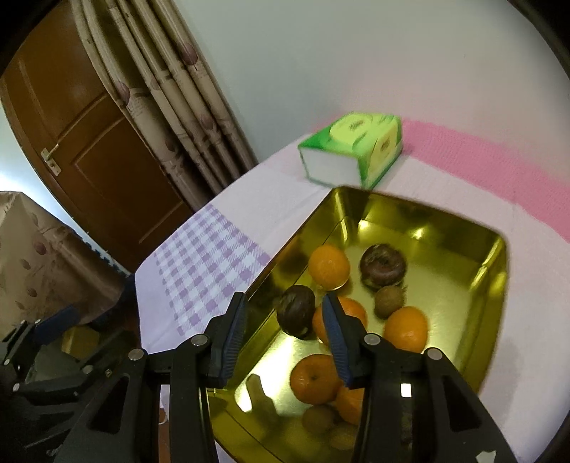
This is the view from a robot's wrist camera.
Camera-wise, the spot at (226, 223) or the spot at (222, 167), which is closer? spot at (226, 223)
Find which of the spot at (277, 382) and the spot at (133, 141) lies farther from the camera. spot at (133, 141)
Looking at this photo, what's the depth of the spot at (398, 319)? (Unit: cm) 12.9
